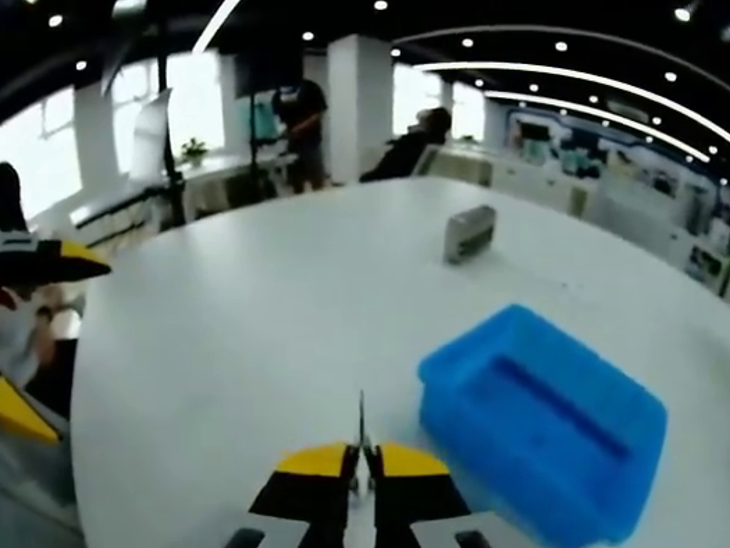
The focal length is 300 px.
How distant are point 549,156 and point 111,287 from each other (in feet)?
17.256

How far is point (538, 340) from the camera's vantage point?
206 millimetres

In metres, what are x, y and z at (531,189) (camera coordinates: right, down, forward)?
(1.378, -0.723, 2.104)

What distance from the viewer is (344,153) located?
373.7cm

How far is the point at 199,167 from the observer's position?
216.7 centimetres

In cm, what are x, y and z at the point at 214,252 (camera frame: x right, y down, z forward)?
(-24.9, -4.0, 44.6)

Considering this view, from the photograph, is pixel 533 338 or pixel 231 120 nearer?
pixel 533 338

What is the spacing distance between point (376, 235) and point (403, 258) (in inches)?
3.72

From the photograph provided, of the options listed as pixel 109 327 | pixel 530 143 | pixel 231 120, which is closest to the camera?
pixel 109 327

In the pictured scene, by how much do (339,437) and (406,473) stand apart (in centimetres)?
11.9

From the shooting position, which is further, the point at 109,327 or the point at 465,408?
the point at 109,327

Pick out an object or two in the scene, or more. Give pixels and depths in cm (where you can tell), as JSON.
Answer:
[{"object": "tweezers", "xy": [362, 426]}, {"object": "container", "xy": [542, 417], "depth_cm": 17.6}]

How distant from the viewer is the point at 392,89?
137.86 inches

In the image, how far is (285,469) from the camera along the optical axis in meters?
0.072

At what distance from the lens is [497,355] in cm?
22.7

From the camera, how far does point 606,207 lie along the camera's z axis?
1007 mm

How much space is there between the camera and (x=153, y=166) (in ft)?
1.814

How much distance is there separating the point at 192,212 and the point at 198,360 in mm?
1953
